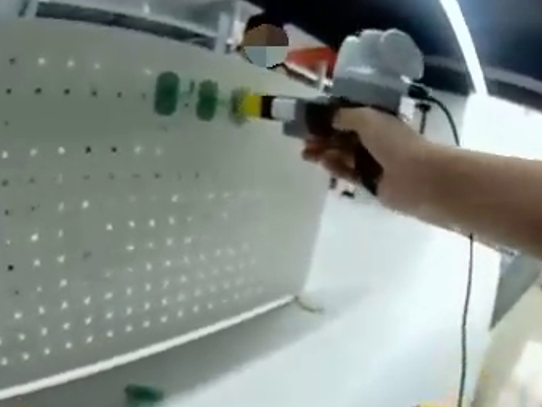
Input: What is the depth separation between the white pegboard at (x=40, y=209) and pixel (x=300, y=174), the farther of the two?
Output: 11.1 inches behind.
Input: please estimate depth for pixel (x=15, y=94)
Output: Depth: 8.1 inches.
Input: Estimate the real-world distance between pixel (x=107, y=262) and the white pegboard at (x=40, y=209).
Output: About 3.7 inches.
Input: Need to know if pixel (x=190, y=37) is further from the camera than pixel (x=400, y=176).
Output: yes
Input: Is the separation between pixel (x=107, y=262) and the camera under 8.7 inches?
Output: no
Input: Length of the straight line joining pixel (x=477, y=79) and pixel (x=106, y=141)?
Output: That's roughly 199.5 inches.
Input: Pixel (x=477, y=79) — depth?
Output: The camera is 153.5 inches from pixel (x=477, y=79).
